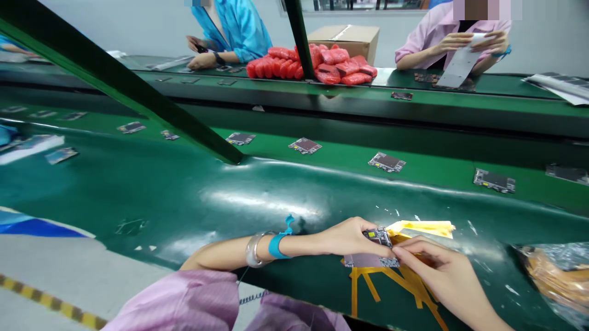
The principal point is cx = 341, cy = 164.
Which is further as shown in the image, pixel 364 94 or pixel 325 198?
pixel 364 94

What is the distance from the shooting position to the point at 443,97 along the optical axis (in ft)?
2.095

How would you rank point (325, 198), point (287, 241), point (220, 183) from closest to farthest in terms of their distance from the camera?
point (287, 241) < point (325, 198) < point (220, 183)

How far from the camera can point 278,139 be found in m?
0.505

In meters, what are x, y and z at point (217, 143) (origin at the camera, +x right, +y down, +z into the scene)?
(-0.301, -0.067, 0.350)

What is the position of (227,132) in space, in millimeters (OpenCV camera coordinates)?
(-421, -158, 535)

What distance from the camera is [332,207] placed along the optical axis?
1.137ft

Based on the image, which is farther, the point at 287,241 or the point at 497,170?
the point at 497,170

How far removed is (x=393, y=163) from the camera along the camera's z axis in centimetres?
42.5

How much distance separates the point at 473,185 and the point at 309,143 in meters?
0.494

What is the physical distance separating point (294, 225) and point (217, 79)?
1135mm

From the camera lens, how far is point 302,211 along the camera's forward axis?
1.134 feet

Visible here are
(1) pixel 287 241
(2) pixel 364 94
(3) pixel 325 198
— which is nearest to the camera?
(1) pixel 287 241

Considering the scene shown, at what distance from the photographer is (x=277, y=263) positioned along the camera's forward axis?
277mm

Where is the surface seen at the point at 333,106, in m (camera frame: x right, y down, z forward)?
(-0.027, -0.334, 0.624)

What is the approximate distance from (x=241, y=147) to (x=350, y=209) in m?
0.441

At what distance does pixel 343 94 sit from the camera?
2.229 feet

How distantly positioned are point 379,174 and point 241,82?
39.54 inches

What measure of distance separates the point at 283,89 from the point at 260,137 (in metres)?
0.440

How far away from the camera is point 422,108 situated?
58.2 centimetres

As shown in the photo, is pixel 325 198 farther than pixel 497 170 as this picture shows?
No

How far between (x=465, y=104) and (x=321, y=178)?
28.29 inches

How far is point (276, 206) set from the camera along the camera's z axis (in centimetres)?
35.6
